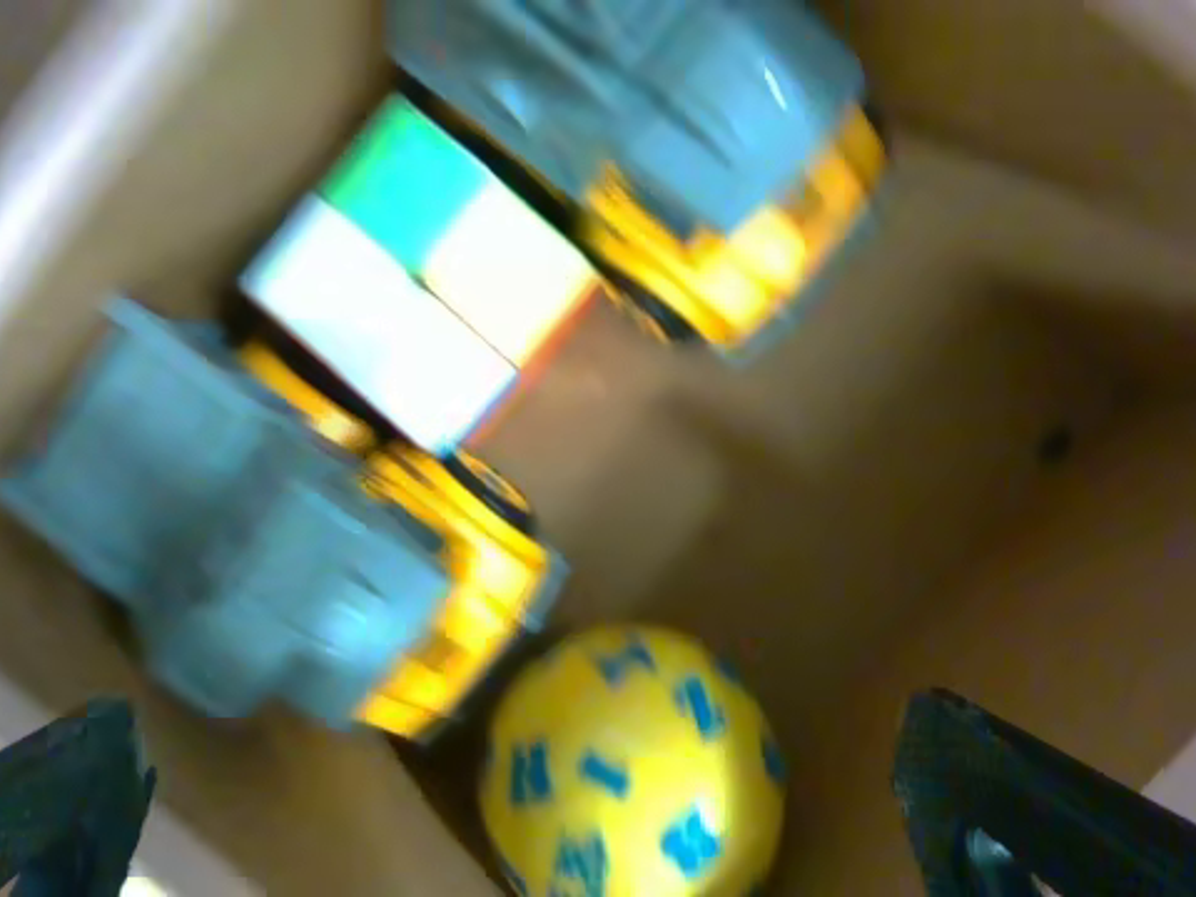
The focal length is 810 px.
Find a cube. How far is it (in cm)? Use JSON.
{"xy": [414, 285], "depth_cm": 15.9}
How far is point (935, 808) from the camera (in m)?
0.088
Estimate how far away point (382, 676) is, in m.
0.149
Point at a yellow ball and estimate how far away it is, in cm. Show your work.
Position in the image: (631, 763)
Opposite edges: (484, 759), (781, 759)
Size in the image = 781 - 484 = 297 px
Real size ≈ 6.1 cm
Depth = focal length × real size / size in the image = 810 × 6.1 / 297 = 16.6 cm
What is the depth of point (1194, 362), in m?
0.168
